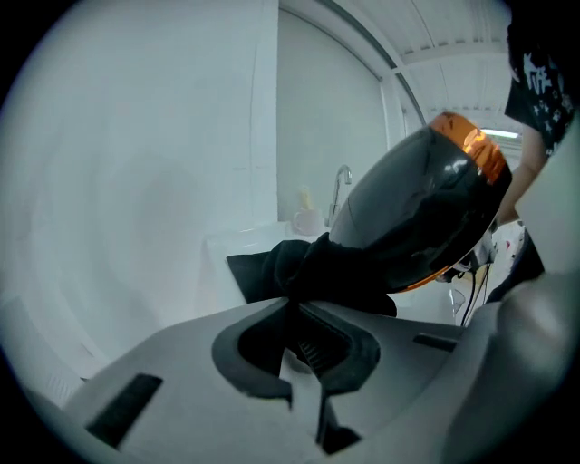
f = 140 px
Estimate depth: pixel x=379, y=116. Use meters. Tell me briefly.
The estimated depth of pixel x=379, y=116 from the camera is 1.073 meters.
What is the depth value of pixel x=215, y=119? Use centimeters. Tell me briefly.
Pixel x=215, y=119 is at a depth of 30.8 centimeters.
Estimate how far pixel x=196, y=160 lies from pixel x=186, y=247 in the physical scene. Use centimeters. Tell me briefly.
The segment joining pixel x=186, y=247 and pixel x=196, y=160 has a length of 25.4 centimeters.
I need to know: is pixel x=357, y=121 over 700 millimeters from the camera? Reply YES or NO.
YES
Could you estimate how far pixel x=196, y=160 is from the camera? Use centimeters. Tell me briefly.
The camera is separated from pixel x=196, y=160 by 31.5 centimeters.
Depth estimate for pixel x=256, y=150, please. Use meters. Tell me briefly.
From the viewpoint of this photo, pixel x=256, y=150 is 0.402 meters away.
